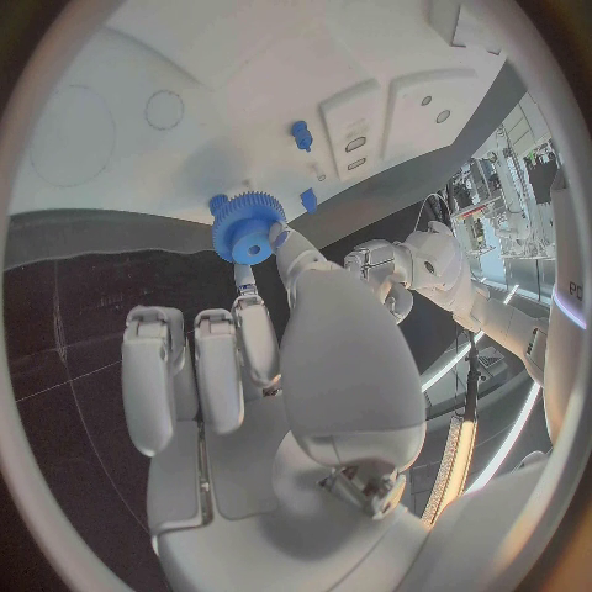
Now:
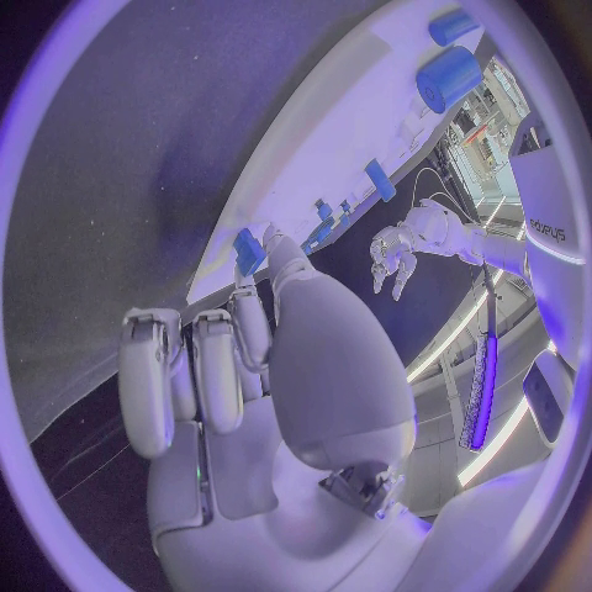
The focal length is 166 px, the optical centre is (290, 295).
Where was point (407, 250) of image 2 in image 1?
[401, 283]
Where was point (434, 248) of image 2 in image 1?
[435, 293]
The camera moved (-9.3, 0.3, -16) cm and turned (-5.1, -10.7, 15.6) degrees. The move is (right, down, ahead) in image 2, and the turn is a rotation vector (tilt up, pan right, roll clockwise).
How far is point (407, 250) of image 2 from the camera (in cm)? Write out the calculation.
Same point in image 1: (401, 283)
Lens distortion: too large to triangulate
Depth ≈ 32.7 cm
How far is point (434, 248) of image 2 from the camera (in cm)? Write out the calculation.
Same point in image 1: (435, 293)
Lens distortion: too large to triangulate
Depth ≈ 31.3 cm
